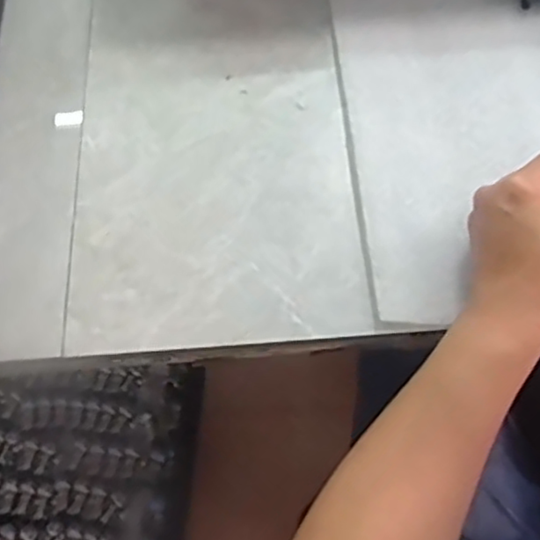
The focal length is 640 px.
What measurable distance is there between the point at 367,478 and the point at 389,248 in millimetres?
143

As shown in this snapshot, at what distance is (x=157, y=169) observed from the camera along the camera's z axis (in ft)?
1.484

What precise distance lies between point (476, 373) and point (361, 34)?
0.282 meters

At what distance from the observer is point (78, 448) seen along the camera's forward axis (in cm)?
106.0

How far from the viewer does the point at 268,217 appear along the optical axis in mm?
431

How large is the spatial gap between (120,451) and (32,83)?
71.7 centimetres

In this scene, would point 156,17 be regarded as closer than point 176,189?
No

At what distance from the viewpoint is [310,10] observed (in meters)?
0.515

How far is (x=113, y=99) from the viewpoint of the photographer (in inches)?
18.79

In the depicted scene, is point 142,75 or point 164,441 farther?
point 164,441

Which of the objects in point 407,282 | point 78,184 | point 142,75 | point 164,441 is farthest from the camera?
point 164,441

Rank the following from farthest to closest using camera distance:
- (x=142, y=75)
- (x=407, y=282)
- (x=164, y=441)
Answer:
1. (x=164, y=441)
2. (x=142, y=75)
3. (x=407, y=282)

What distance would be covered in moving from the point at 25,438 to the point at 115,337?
0.781 meters

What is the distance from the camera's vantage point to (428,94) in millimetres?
470

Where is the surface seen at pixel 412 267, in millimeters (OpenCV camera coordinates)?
(88, -3, 408)

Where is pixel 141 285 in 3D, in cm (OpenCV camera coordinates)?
(-8.3, 0.9, 41.2)

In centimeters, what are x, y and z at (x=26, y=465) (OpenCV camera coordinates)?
(-39.4, 31.4, 105.3)

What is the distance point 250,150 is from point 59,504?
0.791 meters

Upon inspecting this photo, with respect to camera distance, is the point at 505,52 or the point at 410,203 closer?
the point at 410,203

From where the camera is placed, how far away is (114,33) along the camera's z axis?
0.512m

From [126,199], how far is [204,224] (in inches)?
2.34

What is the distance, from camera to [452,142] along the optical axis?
0.452 metres

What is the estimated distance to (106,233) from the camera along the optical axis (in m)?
0.426
